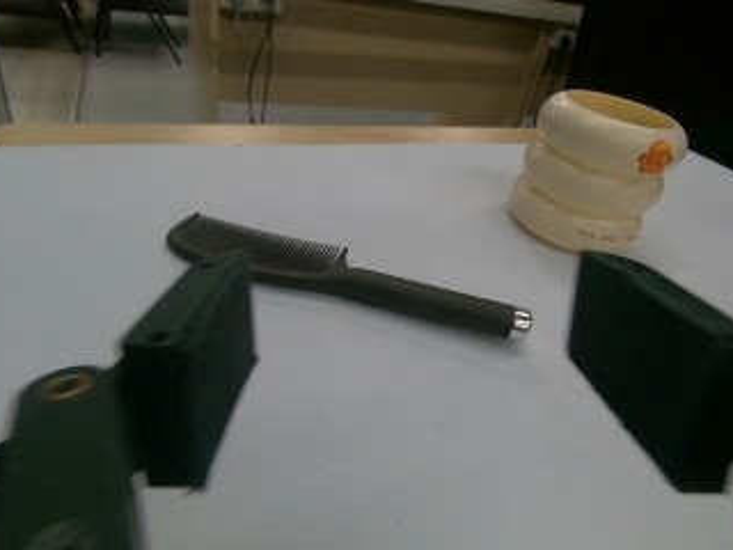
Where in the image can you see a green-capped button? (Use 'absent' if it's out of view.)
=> absent
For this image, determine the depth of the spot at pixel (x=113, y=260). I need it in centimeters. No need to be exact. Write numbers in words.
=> twenty-eight centimetres
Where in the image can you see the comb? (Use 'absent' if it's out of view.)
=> (x=335, y=269)
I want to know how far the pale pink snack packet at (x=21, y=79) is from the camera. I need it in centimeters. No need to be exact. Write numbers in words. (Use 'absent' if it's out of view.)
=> absent
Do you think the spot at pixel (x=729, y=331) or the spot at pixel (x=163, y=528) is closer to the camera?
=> the spot at pixel (x=729, y=331)
